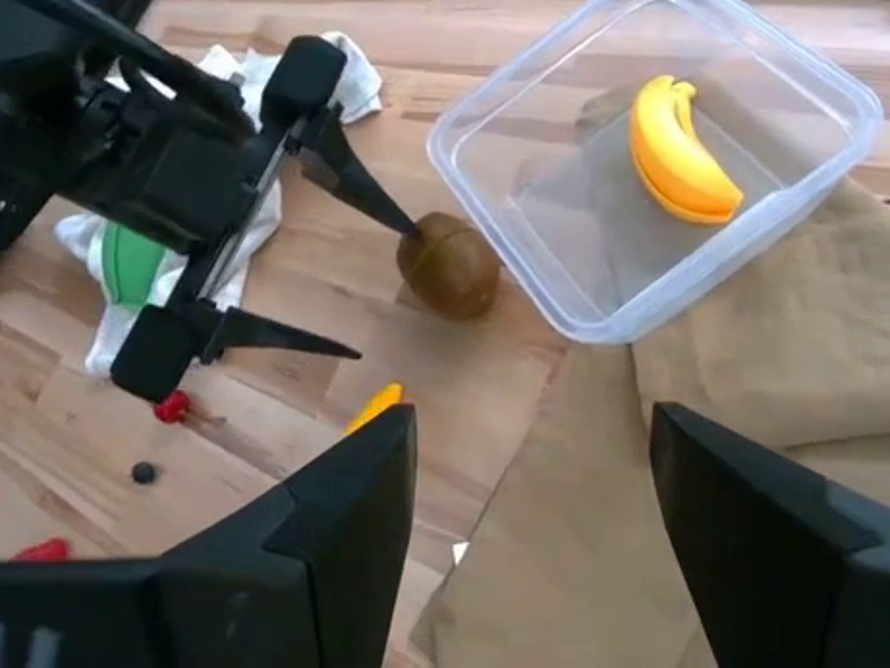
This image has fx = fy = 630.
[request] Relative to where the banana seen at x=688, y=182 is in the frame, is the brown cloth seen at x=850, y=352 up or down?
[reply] down
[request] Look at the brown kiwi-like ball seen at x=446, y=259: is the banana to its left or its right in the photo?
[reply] right
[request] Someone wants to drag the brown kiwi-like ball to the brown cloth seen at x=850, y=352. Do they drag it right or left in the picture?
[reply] right
